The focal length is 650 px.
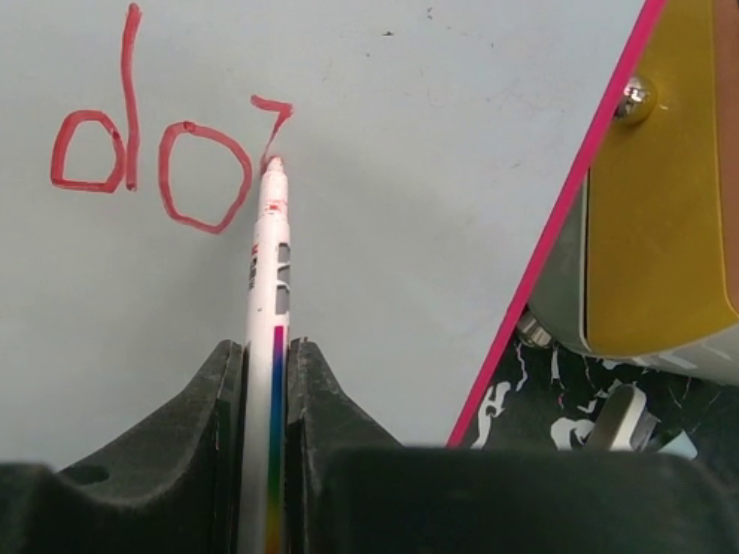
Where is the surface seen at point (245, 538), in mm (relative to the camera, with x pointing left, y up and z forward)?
(21, -43, 104)

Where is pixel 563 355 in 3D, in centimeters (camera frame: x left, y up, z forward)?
(-11.9, -4.9, 41.5)

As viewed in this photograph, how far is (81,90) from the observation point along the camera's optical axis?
0.544 feet

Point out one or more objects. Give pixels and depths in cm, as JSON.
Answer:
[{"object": "slim white marker", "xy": [268, 304], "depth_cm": 14.6}]

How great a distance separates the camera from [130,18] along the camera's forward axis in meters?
0.159

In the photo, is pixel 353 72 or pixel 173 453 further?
pixel 353 72

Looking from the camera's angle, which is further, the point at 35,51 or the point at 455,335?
the point at 455,335

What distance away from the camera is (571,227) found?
0.341 meters

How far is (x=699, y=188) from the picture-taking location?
0.265 m

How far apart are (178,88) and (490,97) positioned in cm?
9.2

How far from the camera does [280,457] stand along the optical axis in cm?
11.7

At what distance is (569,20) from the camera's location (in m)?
0.190

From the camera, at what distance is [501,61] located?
193 millimetres

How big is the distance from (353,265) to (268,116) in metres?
0.063

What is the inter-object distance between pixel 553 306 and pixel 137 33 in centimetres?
24.7

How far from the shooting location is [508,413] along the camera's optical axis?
0.393 metres
